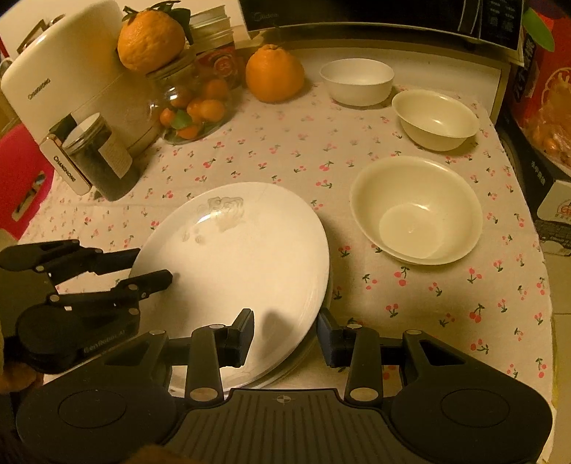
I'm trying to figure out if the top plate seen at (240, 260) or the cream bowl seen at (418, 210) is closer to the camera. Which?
top plate
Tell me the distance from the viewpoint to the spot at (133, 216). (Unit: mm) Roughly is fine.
321
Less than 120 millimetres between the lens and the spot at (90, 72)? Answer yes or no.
No.
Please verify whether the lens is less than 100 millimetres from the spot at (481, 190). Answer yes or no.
No.
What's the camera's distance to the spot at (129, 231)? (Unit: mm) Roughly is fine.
307
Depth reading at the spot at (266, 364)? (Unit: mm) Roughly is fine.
137
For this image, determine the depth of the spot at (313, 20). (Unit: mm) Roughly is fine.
325
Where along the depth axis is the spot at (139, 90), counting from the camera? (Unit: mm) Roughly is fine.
354
